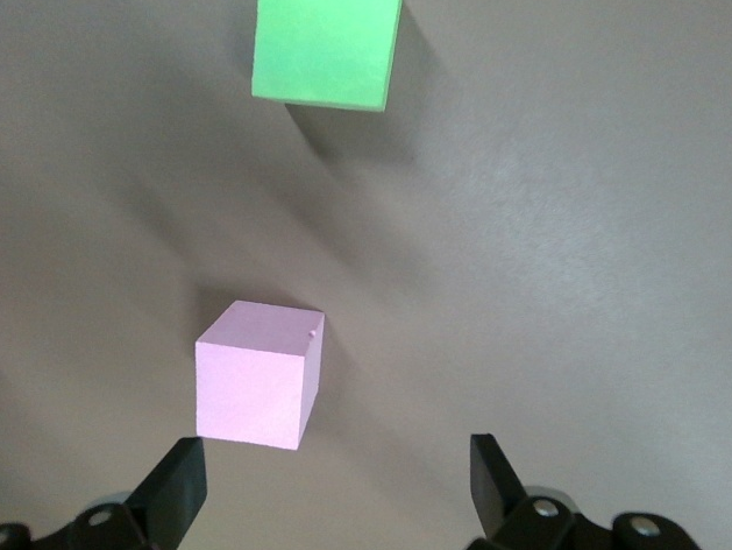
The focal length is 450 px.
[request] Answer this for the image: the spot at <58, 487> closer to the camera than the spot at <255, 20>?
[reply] no
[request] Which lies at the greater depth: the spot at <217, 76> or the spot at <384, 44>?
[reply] the spot at <217, 76>
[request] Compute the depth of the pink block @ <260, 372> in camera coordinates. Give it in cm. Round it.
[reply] around 24 centimetres
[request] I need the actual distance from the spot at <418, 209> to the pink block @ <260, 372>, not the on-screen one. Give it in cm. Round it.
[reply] around 13 centimetres
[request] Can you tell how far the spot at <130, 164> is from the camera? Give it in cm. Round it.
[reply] around 27 centimetres
